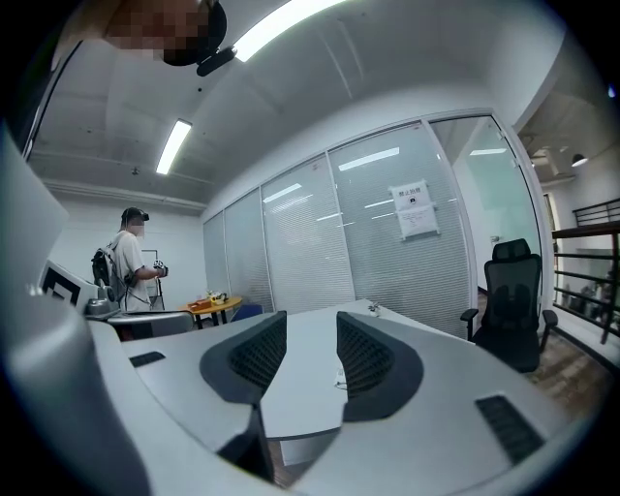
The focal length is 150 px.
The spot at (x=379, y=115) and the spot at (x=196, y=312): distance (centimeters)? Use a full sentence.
The spot at (x=379, y=115) and the spot at (x=196, y=312) sit about 321.7 centimeters from each other.
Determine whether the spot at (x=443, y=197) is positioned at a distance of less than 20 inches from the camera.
nope
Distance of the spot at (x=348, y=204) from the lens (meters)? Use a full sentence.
The estimated depth of the spot at (x=348, y=204) from the camera is 1.449 meters.
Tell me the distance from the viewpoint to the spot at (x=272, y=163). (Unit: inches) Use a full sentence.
The spot at (x=272, y=163) has a depth from the camera of 80.0 inches.
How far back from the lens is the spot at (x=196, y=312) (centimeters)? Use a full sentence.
The camera is separated from the spot at (x=196, y=312) by 147.1 centimeters.
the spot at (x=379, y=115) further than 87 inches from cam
nope
